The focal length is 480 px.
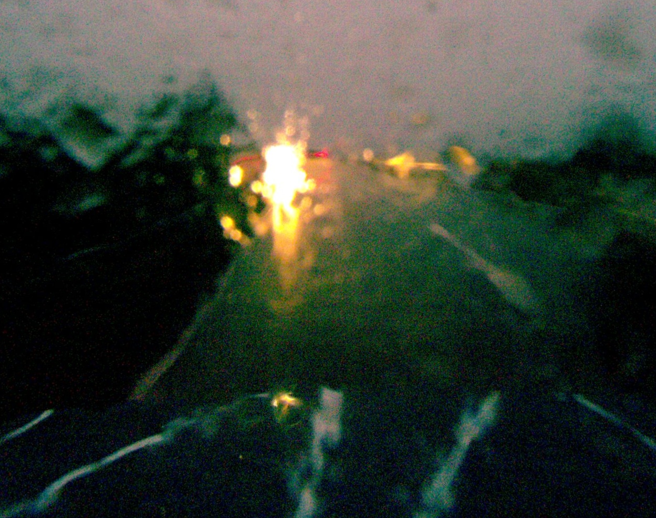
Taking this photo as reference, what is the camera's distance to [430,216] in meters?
11.4

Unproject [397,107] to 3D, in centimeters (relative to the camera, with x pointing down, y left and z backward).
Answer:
(-98, -47, -301)

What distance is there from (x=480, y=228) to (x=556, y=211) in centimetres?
323

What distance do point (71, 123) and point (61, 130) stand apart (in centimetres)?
71

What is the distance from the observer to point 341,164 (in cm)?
4984

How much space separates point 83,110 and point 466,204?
13.2 m

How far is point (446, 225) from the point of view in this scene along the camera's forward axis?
1006 centimetres

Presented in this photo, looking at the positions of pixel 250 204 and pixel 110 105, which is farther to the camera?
pixel 110 105

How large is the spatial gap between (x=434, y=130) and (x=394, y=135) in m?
0.25

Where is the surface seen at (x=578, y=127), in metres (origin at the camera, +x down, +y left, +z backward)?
(-6.38, -12.47, -22.68)

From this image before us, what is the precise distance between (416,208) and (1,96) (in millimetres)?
11940

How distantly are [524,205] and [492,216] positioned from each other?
7.10 feet

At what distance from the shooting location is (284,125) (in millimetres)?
3109

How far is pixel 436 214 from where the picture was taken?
11519 millimetres

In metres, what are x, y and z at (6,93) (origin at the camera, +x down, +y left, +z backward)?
(-4.62, 9.06, -12.98)

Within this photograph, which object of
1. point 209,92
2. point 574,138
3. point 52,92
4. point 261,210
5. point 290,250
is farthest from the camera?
point 209,92

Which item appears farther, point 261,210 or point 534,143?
point 534,143

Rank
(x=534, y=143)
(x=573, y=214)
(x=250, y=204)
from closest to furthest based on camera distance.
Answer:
(x=573, y=214)
(x=250, y=204)
(x=534, y=143)

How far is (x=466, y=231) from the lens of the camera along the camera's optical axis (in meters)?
9.22

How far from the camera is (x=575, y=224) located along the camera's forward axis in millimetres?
9888

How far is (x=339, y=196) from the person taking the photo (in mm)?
2886

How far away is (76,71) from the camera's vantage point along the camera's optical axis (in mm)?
16622

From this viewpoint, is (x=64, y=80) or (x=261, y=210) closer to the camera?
(x=261, y=210)
